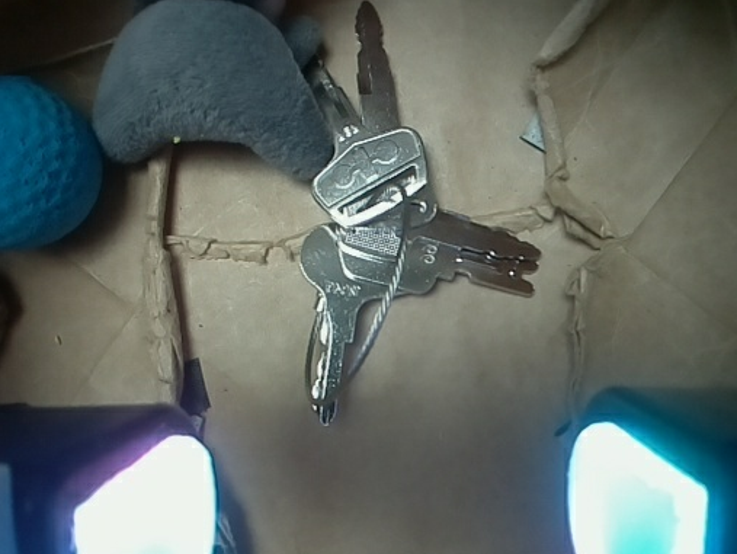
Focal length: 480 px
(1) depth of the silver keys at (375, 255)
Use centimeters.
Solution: 12.2
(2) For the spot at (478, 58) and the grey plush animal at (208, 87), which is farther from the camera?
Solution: spot at (478, 58)
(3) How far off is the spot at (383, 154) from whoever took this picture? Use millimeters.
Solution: 120
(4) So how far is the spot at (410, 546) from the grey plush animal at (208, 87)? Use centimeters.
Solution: 12.0
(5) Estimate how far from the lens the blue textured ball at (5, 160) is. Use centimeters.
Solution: 9.4
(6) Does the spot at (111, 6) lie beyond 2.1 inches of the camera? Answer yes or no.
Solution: yes
